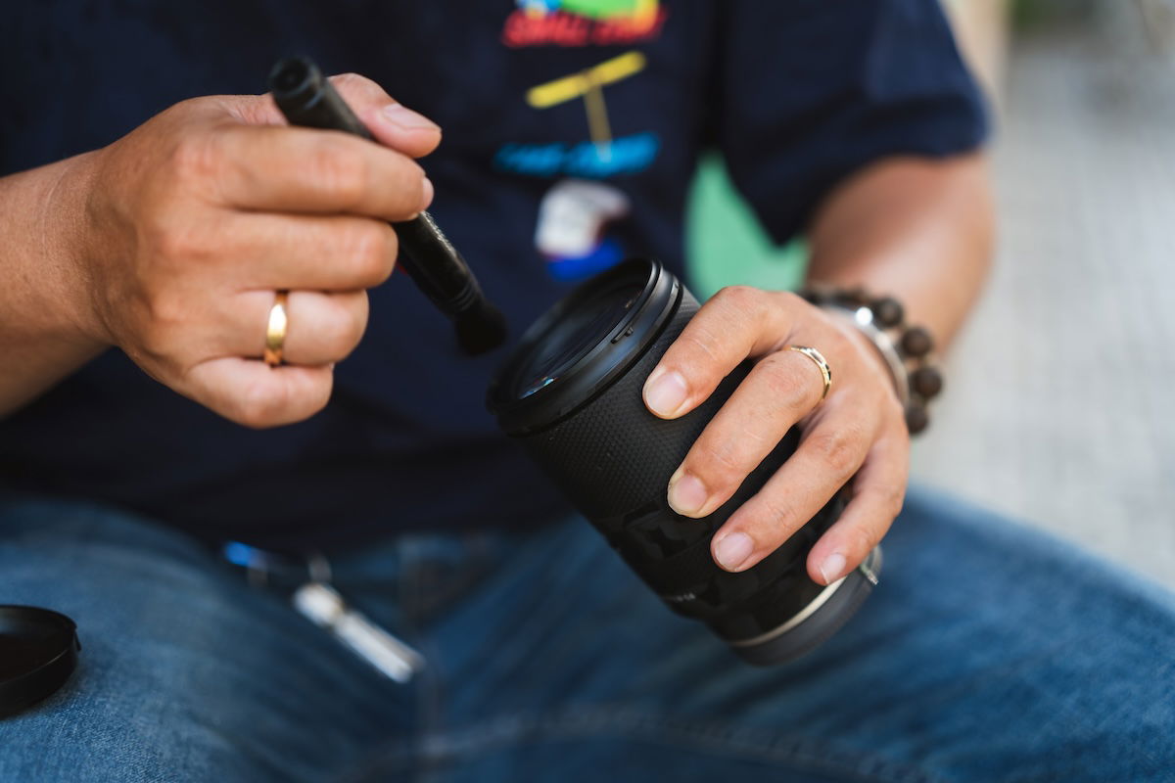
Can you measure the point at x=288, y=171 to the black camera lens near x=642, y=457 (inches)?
4.9
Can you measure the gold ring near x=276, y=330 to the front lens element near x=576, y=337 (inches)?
3.9
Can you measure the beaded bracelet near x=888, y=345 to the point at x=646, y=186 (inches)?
6.4
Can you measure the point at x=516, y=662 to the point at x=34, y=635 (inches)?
8.8
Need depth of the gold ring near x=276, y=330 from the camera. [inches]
15.6
